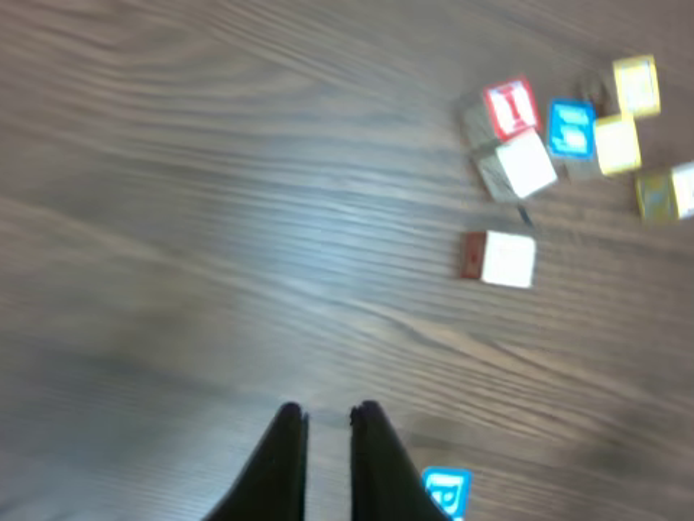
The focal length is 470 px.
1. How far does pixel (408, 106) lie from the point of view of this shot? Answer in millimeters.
It's about 296 millimeters away.
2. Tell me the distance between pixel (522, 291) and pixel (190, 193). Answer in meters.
It's about 0.223 meters.
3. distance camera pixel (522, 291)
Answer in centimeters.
Maybe 32.0 centimeters.
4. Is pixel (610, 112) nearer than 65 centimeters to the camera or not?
yes
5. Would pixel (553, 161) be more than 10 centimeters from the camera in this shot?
yes
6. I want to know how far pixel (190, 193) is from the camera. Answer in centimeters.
26.7 centimeters.
